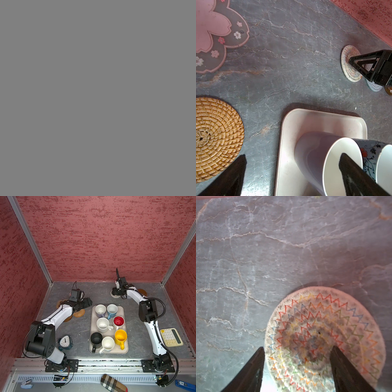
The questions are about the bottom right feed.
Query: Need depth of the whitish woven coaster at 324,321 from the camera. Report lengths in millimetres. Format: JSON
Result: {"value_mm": 99}
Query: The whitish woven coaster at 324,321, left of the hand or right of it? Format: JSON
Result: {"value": "right"}
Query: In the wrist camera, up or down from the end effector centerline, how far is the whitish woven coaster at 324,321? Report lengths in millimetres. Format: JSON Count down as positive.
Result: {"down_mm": -20}
